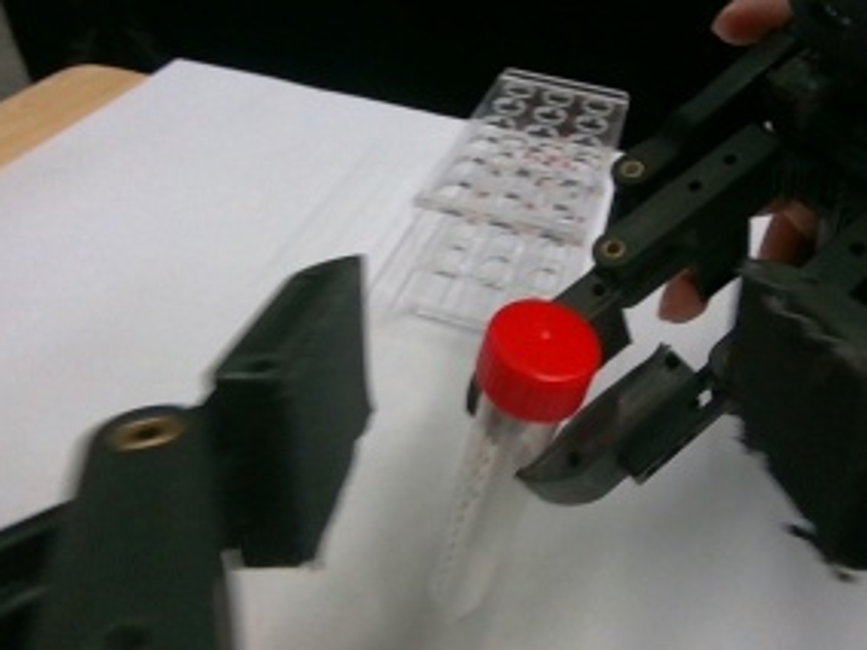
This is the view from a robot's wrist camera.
### To grasp the red screw cap, what opening width is needed?
0.020 meters.

### From where this photo was taken, how far away is the red screw cap?
0.119 meters.

